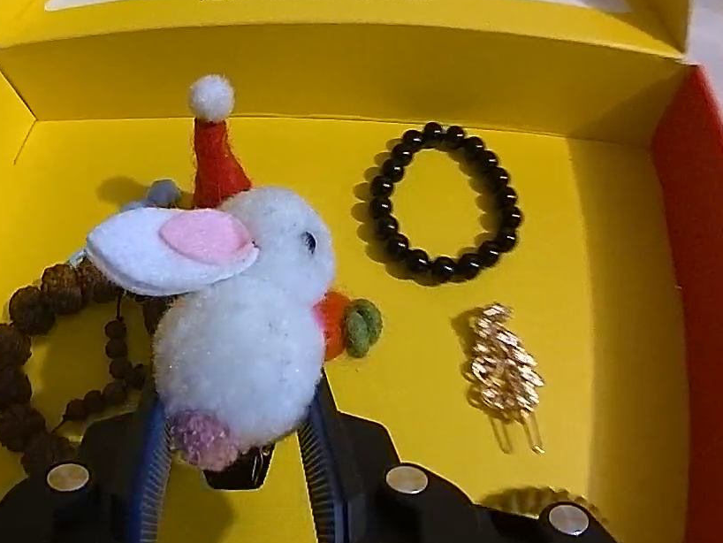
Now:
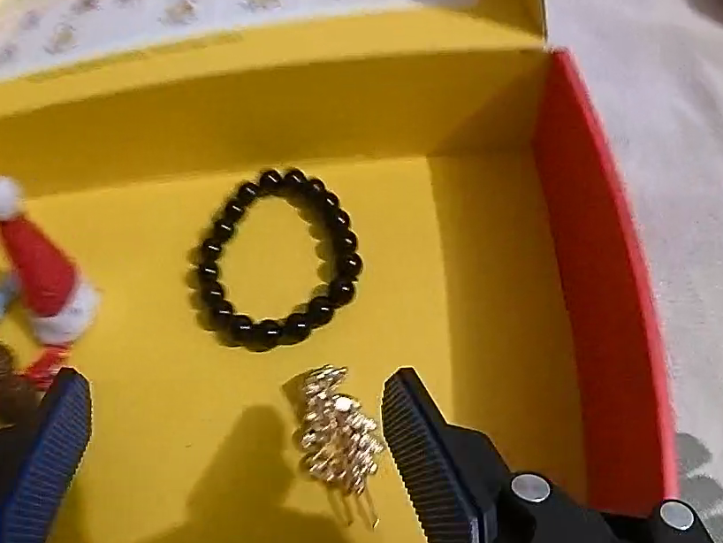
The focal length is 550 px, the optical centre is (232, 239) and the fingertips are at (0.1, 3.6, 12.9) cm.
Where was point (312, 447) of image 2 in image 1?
[481, 377]
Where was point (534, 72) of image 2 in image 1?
[670, 80]
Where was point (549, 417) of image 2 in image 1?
[665, 379]
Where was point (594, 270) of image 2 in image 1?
[712, 253]
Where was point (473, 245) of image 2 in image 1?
[606, 219]
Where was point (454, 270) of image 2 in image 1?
[593, 239]
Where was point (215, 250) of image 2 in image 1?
[387, 188]
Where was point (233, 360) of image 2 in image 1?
[404, 291]
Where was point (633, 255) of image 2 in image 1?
out of view
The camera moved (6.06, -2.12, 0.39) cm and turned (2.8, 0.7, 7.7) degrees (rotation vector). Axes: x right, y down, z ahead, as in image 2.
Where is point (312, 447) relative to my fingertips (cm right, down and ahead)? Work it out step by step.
Match in image 1: (481, 377)
Lens distortion: too large to triangulate
Depth by eye ≈ 15.9 cm
Right of the camera ≈ 2.4 cm
Down from the camera ≈ 6.4 cm
From the fingertips = (right, down, depth) - fingertips = (2.4, 6.4, 15.9) - (0.1, 3.6, 12.9) = (2.3, 2.8, 3.0) cm
Between the fingers? no
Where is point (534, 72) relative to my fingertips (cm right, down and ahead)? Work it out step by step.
Match in image 1: (670, 80)
Lens distortion: too large to triangulate
Depth by eye ≈ 16.4 cm
Right of the camera ≈ 10.5 cm
Down from the camera ≈ -5.8 cm
From the fingertips = (right, down, depth) - fingertips = (10.5, -5.8, 16.4) - (0.1, 3.6, 12.9) = (10.4, -9.4, 3.5) cm
Between the fingers? no
